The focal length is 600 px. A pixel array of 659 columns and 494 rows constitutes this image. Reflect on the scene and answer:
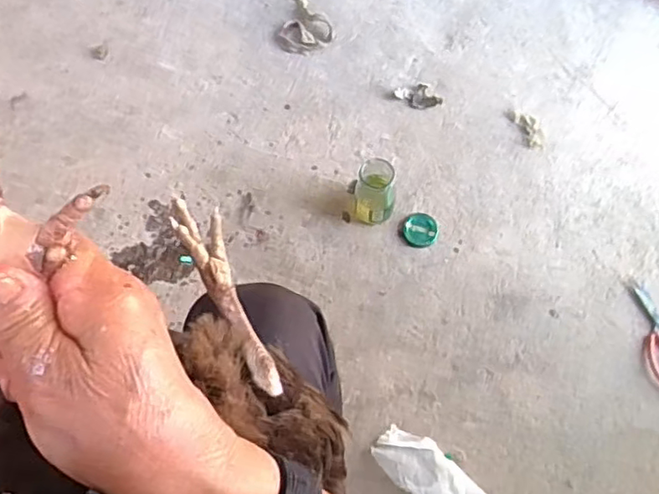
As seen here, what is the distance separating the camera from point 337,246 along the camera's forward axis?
3.045ft

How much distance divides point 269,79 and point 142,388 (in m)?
0.85

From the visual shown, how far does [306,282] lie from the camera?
91.2 centimetres

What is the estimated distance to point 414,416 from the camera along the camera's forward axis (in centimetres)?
85.1

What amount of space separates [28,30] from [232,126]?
0.40m

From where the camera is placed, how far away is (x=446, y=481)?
0.80 metres

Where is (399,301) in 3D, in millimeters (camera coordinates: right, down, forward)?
(108, 83, 899)

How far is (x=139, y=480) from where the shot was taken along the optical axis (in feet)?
0.71

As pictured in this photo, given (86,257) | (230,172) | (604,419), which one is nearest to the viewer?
(86,257)

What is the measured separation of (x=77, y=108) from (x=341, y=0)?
0.48 m

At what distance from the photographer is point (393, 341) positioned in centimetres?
88.3

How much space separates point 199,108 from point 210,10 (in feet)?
0.65

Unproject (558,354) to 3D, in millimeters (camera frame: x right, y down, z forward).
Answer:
(341, 160, 872)

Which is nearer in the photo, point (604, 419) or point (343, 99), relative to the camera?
point (604, 419)

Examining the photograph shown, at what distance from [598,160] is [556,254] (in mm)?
185

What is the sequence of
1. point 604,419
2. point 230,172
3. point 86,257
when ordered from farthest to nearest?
point 230,172
point 604,419
point 86,257

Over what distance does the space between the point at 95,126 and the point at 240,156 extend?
24.0 cm

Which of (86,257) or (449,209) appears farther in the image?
(449,209)

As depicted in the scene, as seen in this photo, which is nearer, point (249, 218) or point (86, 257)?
point (86, 257)

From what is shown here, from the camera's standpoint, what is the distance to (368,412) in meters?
0.85

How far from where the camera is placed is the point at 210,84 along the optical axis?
3.312 feet

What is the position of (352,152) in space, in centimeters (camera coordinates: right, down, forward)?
(3.8, -15.4, 97.0)

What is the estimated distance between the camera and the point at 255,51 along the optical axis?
40.38 inches
